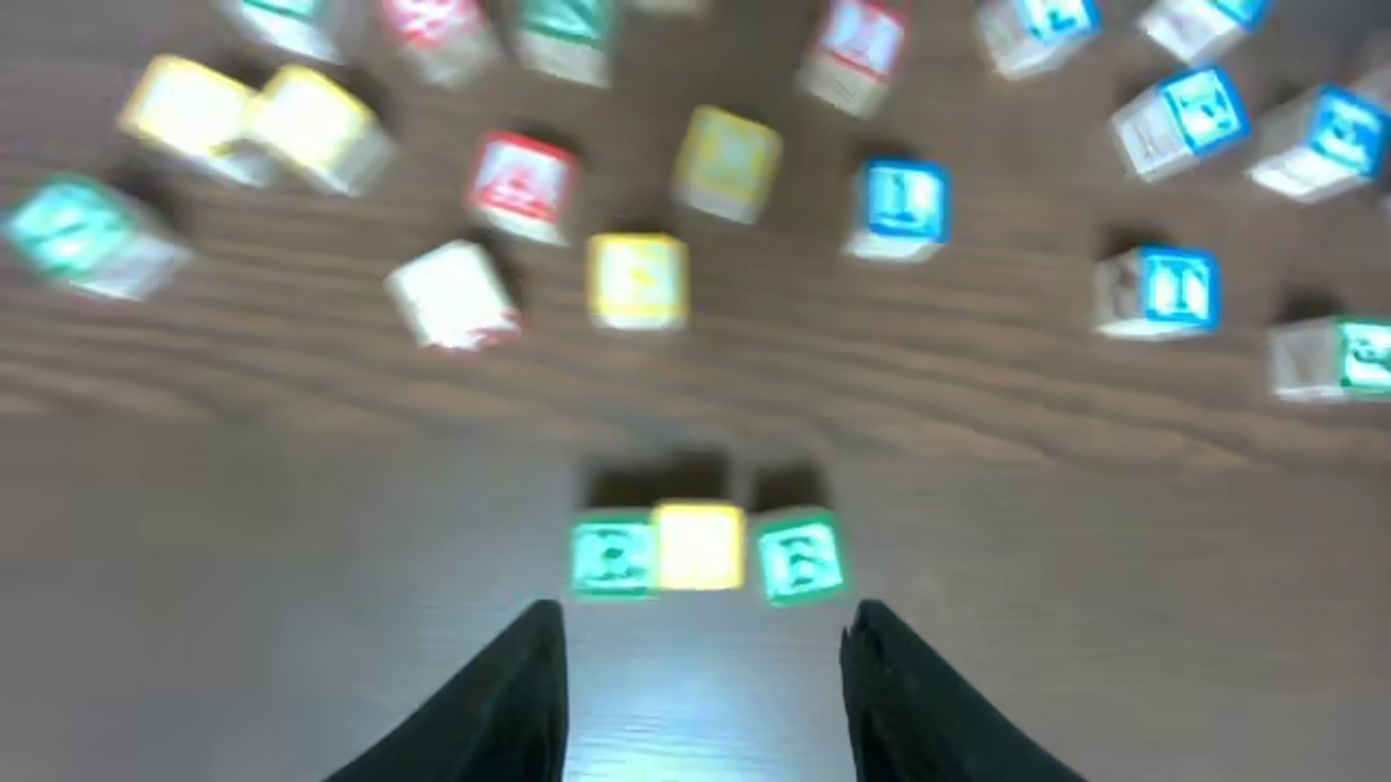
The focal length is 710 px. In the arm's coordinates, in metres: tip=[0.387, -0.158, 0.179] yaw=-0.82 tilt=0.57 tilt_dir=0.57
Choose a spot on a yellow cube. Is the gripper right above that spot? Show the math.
Yellow cube: pixel (698, 524)
Spot straight below the gripper: (646, 531)
Offset right in the picture ≈ 0.019 m
Offset up in the picture ≈ 0.003 m
Picture right, in the arm's axes = (cos(yaw), sin(yaw)) = (cos(-0.82), sin(-0.82)) = (0.682, -0.731)
Picture up, in the arm's axes = (-sin(yaw), cos(yaw)) = (0.731, 0.682)
Move = offset right × picture right + offset up × picture up = 0.019 × (0.682, -0.731) + 0.003 × (0.731, 0.682) = (0.015, -0.012) m
New position = tip + move = (0.387, -0.158) + (0.015, -0.012) = (0.402, -0.170) m
Distance to move = √(0.015² + (-0.012)²) = 0.019 m
Lined up (within 0.02 m)? 0.019 < 0.02, so yes
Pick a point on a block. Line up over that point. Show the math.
Block: pixel (727, 166)
Spot straight below the gripper: (646, 531)
Offset right in the picture ≈ 0.027 m
Offset up in the picture ≈ 0.137 m
Picture right, in the arm's axes = (cos(yaw), sin(yaw)) = (cos(-0.82), sin(-0.82)) = (0.682, -0.731)
Picture up, in the arm's axes = (-sin(yaw), cos(yaw)) = (0.731, 0.682)
Move = offset right × picture right + offset up × picture up = 0.027 × (0.682, -0.731) + 0.137 × (0.731, 0.682) = (0.119, 0.074) m
New position = tip + move = (0.387, -0.158) + (0.119, 0.074) = (0.506, -0.084) m
Distance to move = √(0.119² + 0.074²) = 0.140 m
Lined up already (within 0.02 m)? 0.140 ≥ 0.02, so no
